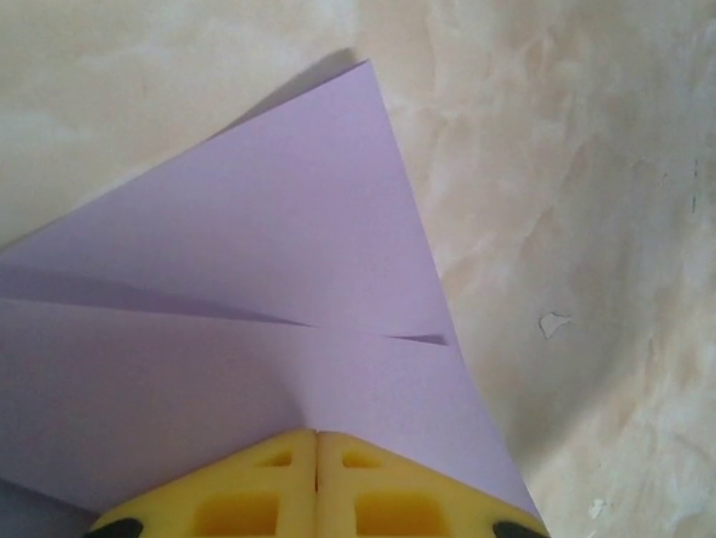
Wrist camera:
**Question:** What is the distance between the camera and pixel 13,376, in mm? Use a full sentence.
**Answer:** Pixel 13,376 lies at roughly 63 millimeters from the camera.

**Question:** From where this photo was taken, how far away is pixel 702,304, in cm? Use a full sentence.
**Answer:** Seen from the camera, pixel 702,304 lies at a depth of 24.6 centimeters.

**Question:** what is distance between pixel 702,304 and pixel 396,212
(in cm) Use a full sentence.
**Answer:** Taking depth into account, pixel 702,304 and pixel 396,212 are 19.7 centimeters apart.

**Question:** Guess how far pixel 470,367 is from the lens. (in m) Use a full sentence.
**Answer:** From the viewpoint of this photo, pixel 470,367 is 0.130 meters away.

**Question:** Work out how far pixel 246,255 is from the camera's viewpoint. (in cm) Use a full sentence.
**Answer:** The camera sees pixel 246,255 at a depth of 8.4 centimeters.

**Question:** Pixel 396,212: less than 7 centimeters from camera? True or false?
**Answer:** False

